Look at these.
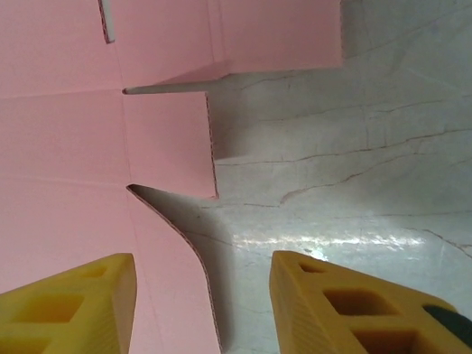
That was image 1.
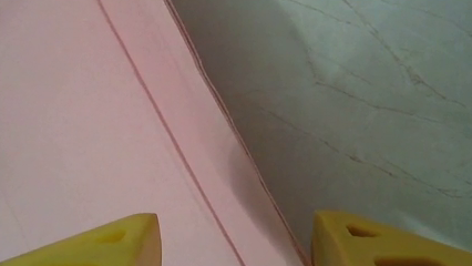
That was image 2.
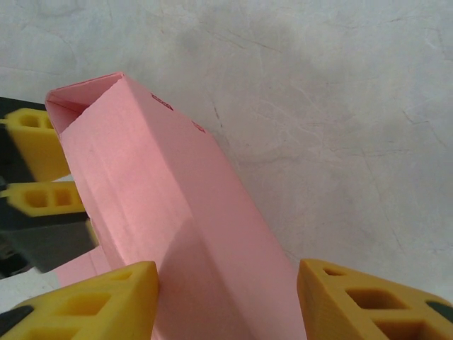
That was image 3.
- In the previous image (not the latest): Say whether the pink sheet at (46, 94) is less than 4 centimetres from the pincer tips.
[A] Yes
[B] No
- B
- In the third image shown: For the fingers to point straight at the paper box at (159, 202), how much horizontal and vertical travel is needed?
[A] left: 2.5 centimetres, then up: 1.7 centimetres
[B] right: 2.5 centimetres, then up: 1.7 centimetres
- A
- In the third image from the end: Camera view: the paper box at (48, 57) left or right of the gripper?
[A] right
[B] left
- B
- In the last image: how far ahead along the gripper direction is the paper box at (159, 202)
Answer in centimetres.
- 1.8 centimetres
